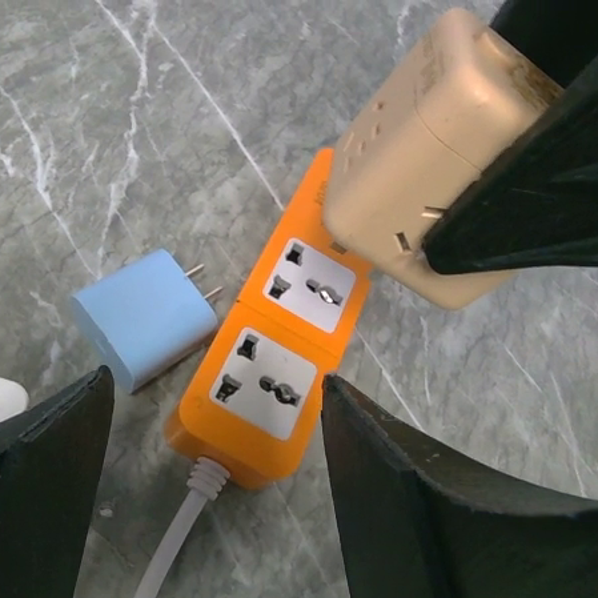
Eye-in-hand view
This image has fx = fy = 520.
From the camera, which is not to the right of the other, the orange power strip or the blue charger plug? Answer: the blue charger plug
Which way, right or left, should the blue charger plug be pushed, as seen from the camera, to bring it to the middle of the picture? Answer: right
